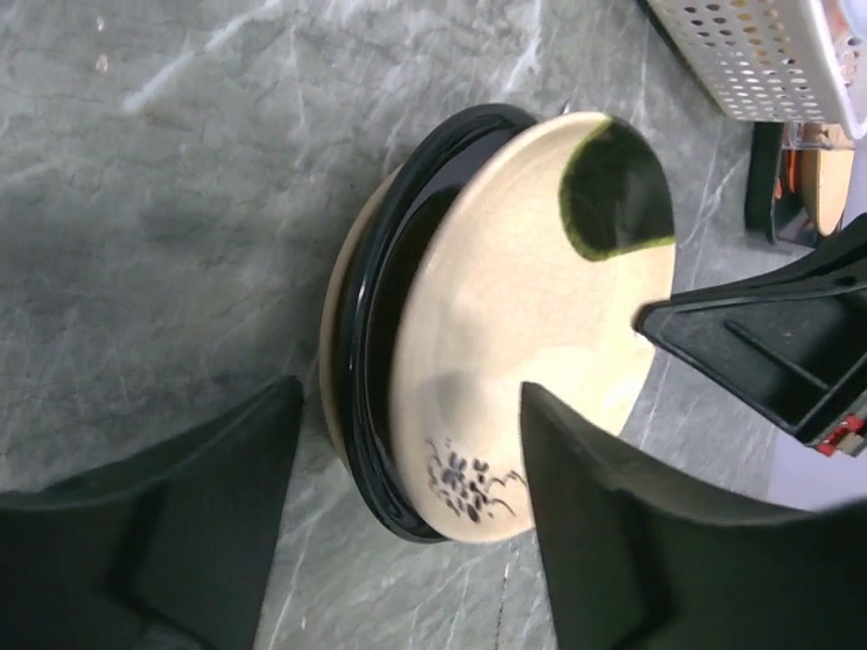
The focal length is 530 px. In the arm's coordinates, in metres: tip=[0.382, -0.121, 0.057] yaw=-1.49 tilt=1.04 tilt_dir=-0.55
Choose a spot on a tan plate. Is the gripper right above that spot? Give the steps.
Tan plate: at (510, 308)
Going straight down, the gripper lands at: (410, 391)
Error right in the image: about 0.048 m
Error up in the image: about 0.021 m
Image right, in the arm's axes = (cos(yaw), sin(yaw)) = (cos(-1.49), sin(-1.49)) = (0.081, -0.997)
Image up, in the arm's axes = (-sin(yaw), cos(yaw)) = (0.997, 0.081)
Move = error right * image right + error up * image up = 0.048 * (0.081, -0.997) + 0.021 * (0.997, 0.081) = (0.025, -0.046) m
Goal = tip + move = (0.382, -0.121) + (0.025, -0.046) = (0.407, -0.167) m
Distance to move = sqrt(0.025^2 + (-0.046)^2) = 0.052 m
Lined up (within 0.02 m)? 0.052 >= 0.02, so no
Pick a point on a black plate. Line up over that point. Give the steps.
Black plate: at (426, 186)
Going straight down, the gripper lands at: (410, 391)
Error right in the image: about 0.013 m
Error up in the image: about 0.058 m
Image right, in the arm's axes = (cos(yaw), sin(yaw)) = (cos(-1.49), sin(-1.49)) = (0.081, -0.997)
Image up, in the arm's axes = (-sin(yaw), cos(yaw)) = (0.997, 0.081)
Move = error right * image right + error up * image up = 0.013 * (0.081, -0.997) + 0.058 * (0.997, 0.081) = (0.059, -0.008) m
Goal = tip + move = (0.382, -0.121) + (0.059, -0.008) = (0.441, -0.129) m
Distance to move = sqrt(0.059^2 + (-0.008)^2) = 0.060 m
Lined up before the move (within 0.02 m)? 0.060 >= 0.02, so no
